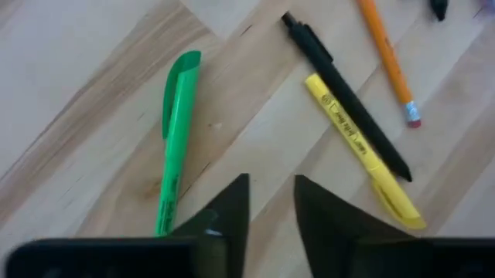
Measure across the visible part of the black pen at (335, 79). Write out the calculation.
True size ≈ 14.8 cm
Opposite edges: (286, 13), (411, 181)
Apparent size = √((411 - 286)² + (181 - 13)²) = 209 px
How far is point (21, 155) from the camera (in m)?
0.142
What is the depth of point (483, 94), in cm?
19.4
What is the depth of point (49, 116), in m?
0.142
